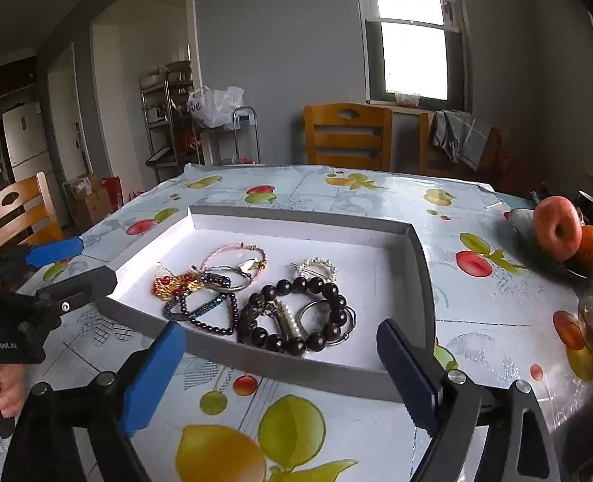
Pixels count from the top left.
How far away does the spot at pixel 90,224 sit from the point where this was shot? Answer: around 159.2 centimeters
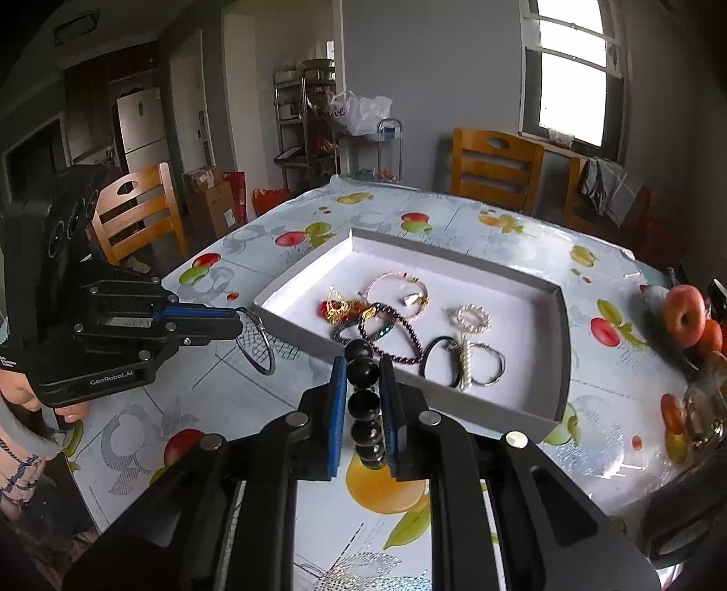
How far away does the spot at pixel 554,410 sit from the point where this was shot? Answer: around 16.9 centimeters
